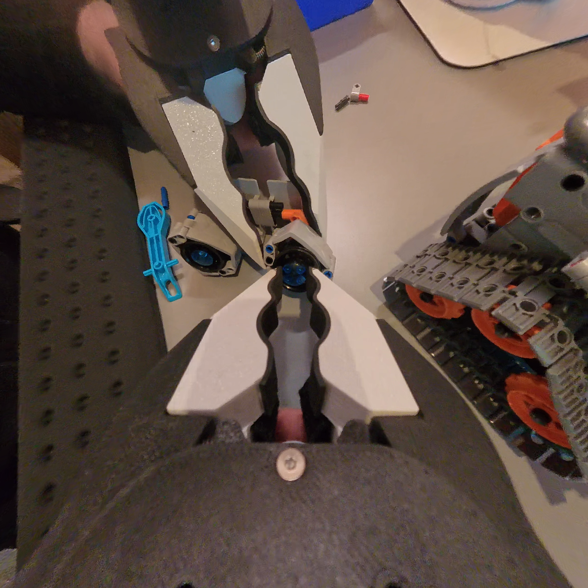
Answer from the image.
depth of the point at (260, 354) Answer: It's about 79 mm away.
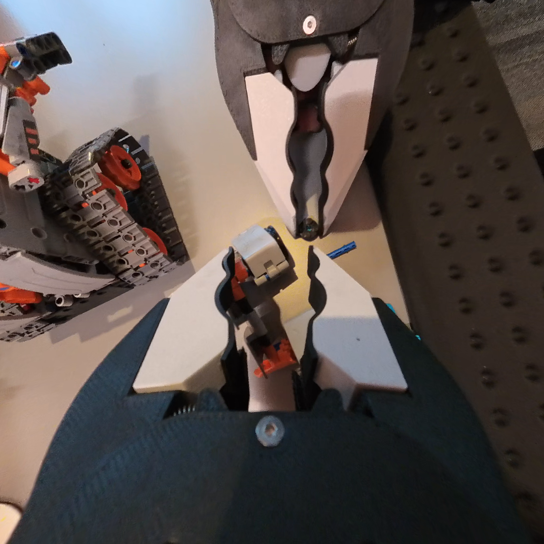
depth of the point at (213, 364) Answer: It's about 67 mm away.
